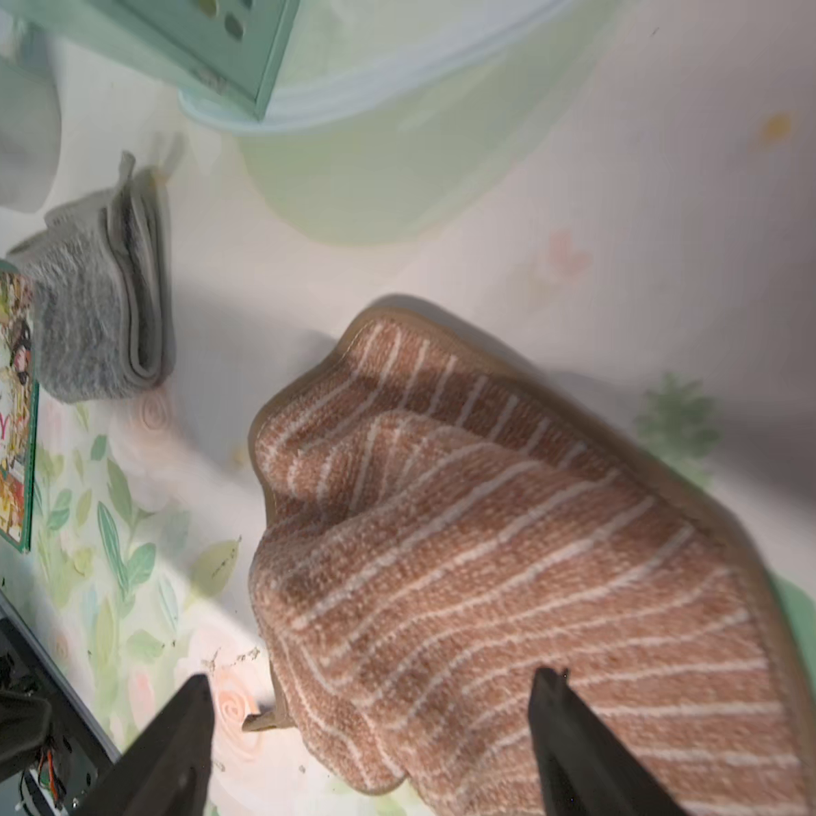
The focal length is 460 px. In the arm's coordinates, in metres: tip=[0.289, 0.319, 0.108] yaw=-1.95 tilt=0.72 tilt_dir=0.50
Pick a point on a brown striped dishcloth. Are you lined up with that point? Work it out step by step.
Brown striped dishcloth: at (482, 543)
Spot straight below the gripper: (453, 606)
Offset right in the image ≈ 0.008 m
Offset up in the image ≈ 0.018 m
Image right, in the arm's axes = (cos(yaw), sin(yaw)) = (cos(-1.95), sin(-1.95)) = (-0.370, -0.929)
Image up, in the arm's axes = (-sin(yaw), cos(yaw)) = (0.929, -0.370)
Move = offset right · image right + offset up · image up = 0.008 · (-0.370, -0.929) + 0.018 · (0.929, -0.370) = (0.014, -0.014) m
New position = tip + move = (0.289, 0.319) + (0.014, -0.014) = (0.303, 0.305) m
Distance to move = √(0.014² + (-0.014)²) = 0.01980 m
Lined up (within 0.02 m)? 0.01980 < 0.02, so yes
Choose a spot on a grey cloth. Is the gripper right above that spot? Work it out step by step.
Grey cloth: at (90, 266)
Spot straight below the gripper: (453, 606)
Offset right in the image ≈ -0.257 m
Offset up in the image ≈ 0.139 m
Image right, in the arm's axes = (cos(yaw), sin(yaw)) = (cos(-1.95), sin(-1.95)) = (-0.370, -0.929)
Image up, in the arm's axes = (-sin(yaw), cos(yaw)) = (0.929, -0.370)
Move = offset right · image right + offset up · image up = -0.257 · (-0.370, -0.929) + 0.139 · (0.929, -0.370) = (0.224, 0.187) m
New position = tip + move = (0.289, 0.319) + (0.224, 0.187) = (0.513, 0.506) m
Distance to move = √(0.224² + 0.187²) = 0.292 m
Lined up (within 0.02 m)? 0.292 ≥ 0.02, so no
